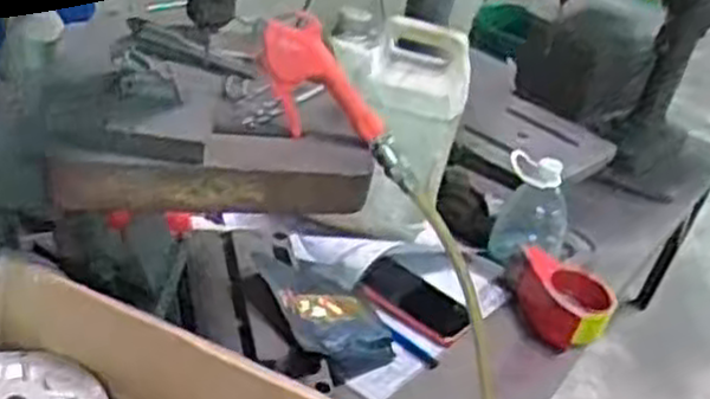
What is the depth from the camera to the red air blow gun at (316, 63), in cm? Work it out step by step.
Edge pixels: (287, 19), (366, 143)
Actual span across the line of sight ≈ 12.1 cm
Span in pixels = √((366 - 287)² + (143 - 19)²) = 147 px
Focal length ≈ 900 px
Depth = focal length · actual span / span in pixels = 900 · 12.1 / 147 = 74.1 cm
